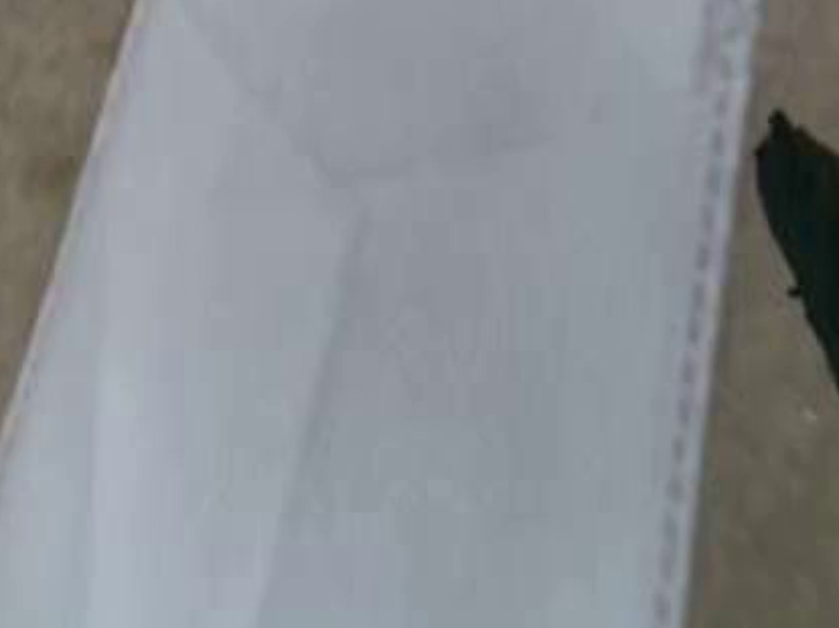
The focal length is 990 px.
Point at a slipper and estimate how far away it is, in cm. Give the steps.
Position in the image: (442, 53)
Endpoints: (109, 93), (728, 173)
Size in pixels = √((728 − 109)² + (173 − 93)²) = 624 px
Actual size ≈ 9.5 cm
Depth = focal length × actual size ÷ size in pixels = 990 × 9.5 ÷ 624 = 15.1 cm
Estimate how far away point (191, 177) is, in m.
0.156
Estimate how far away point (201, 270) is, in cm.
15.3
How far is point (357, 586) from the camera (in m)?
0.140
